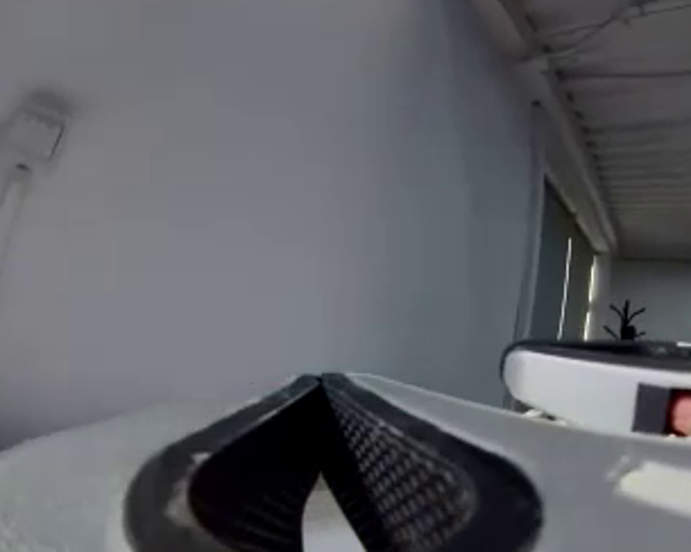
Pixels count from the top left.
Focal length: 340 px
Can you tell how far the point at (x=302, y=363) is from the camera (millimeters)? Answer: 743 millimetres
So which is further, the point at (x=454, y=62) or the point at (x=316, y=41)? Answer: the point at (x=454, y=62)
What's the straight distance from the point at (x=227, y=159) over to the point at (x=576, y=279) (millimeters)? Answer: 3953 millimetres
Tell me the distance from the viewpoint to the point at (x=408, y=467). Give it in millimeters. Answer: 71 millimetres
